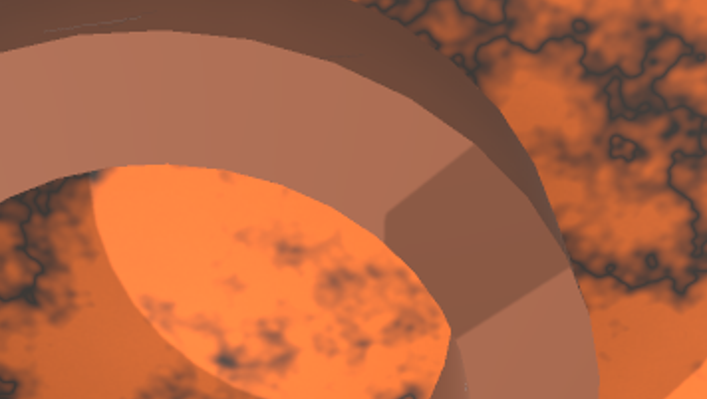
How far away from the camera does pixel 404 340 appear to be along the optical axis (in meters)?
0.183

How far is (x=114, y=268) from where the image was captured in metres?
0.176

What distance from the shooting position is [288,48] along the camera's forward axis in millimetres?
135

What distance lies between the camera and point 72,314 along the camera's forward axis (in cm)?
18.0

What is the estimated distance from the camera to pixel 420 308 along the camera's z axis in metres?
0.181
